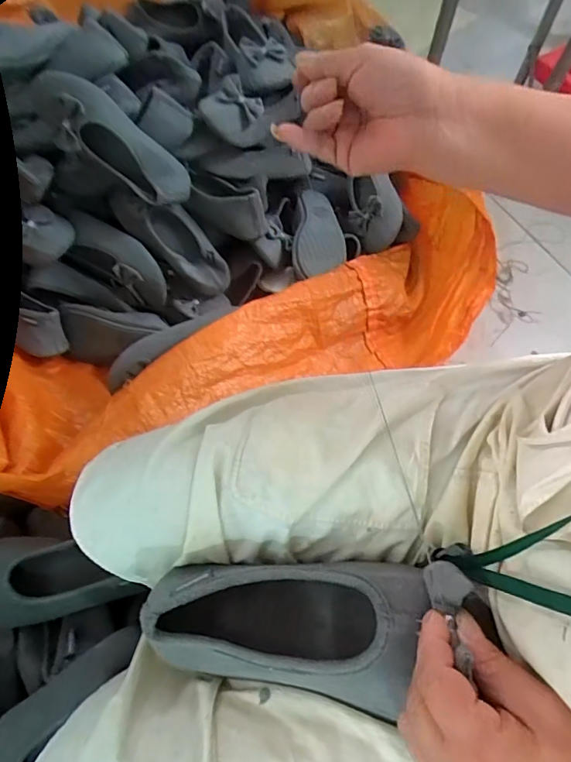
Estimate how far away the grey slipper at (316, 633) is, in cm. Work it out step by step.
Edge pixels: (141, 617), (490, 617)
Physical size across the view ≈ 22.9 cm
Size in the image = 490 − 141 = 349 px
Focal length ≈ 470 px
Depth = focal length × physical size ÷ size in the image = 470 × 22.9 ÷ 349 = 30.8 cm
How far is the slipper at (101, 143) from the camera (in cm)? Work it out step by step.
Edge pixels: (36, 75), (176, 203)
Physical size across the view ≈ 29.5 cm
Size in the image = √((176 − 36)² + (203 − 75)²) = 190 px
Depth = focal length × physical size ÷ size in the image = 470 × 29.5 ÷ 190 = 73.0 cm
